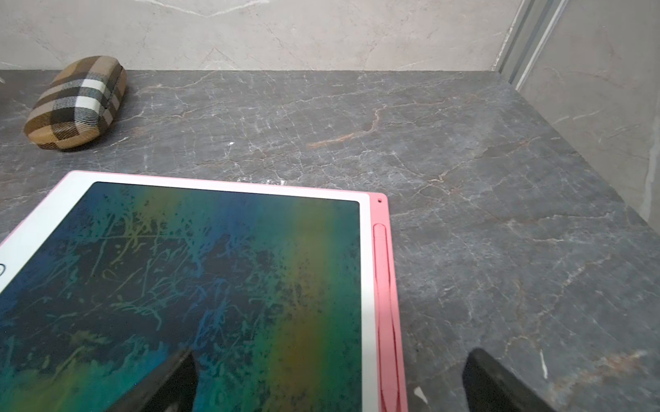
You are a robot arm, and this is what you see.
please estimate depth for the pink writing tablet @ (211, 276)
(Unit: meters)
It's 0.187 m away.
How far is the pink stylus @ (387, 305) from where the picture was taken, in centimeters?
The depth is 17.9 cm.
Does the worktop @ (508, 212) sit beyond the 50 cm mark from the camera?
No.
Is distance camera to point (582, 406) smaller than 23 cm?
Yes.
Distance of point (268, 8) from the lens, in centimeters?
36.5 cm from the camera.
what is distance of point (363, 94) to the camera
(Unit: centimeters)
Roughly 36.4 cm from the viewpoint.
